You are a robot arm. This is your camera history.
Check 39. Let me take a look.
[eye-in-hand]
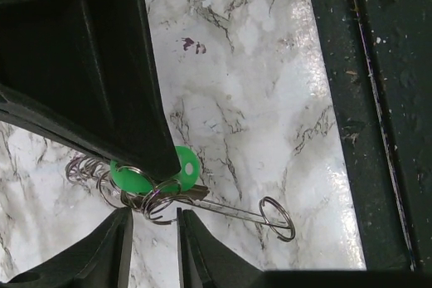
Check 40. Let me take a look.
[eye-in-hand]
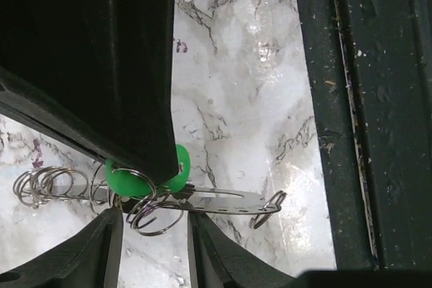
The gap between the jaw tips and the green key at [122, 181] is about 0.034 m.
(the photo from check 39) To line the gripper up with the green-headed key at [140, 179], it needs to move 0.006 m left.
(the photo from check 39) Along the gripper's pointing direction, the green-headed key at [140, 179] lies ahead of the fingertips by 0.010 m.
